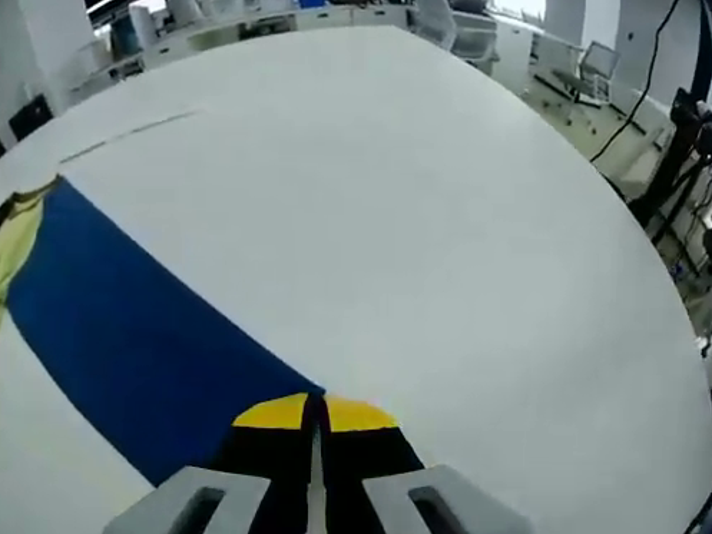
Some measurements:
The camera is separated from the point at (161, 110) by 14.1 inches.
Measured point to point, the point at (348, 342) and the point at (161, 110) are 18.3 inches apart.
The point at (318, 355) and the point at (500, 153) are 9.1 inches apart.
In camera coordinates, the point at (231, 354) has a depth of 5.3 inches.
The 3D distance between the point at (251, 108) and the point at (231, 354) comes to 12.0 inches.
